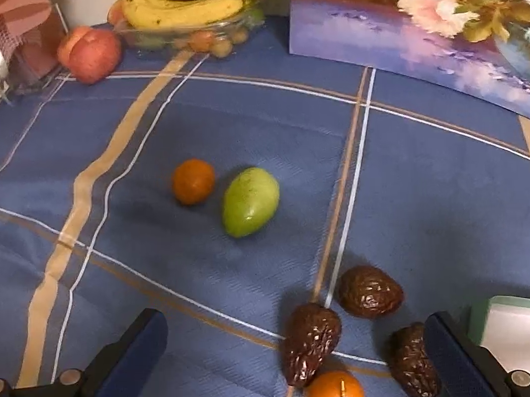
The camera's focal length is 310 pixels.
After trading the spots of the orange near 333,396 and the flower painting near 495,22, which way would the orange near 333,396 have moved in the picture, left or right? right
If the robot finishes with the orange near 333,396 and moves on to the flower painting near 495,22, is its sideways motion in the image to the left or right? right
